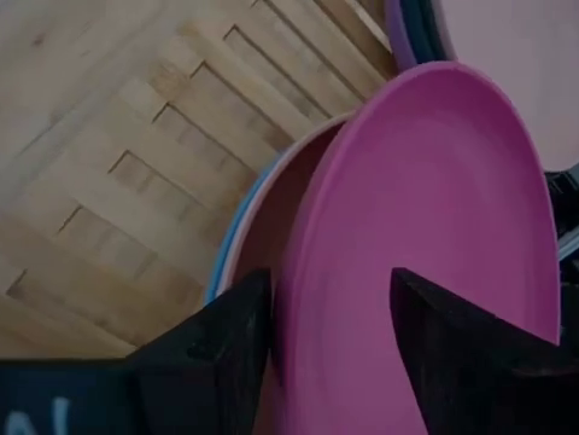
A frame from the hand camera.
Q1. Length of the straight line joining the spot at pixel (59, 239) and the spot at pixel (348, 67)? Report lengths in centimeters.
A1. around 16.2 cm

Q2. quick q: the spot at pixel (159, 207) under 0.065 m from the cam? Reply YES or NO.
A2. NO

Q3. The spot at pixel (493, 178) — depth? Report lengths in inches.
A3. around 7.9 in

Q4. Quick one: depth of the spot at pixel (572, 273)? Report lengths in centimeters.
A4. around 76.0 cm

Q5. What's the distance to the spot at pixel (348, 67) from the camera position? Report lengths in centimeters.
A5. around 21.3 cm

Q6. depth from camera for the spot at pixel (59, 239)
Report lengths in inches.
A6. around 5.2 in

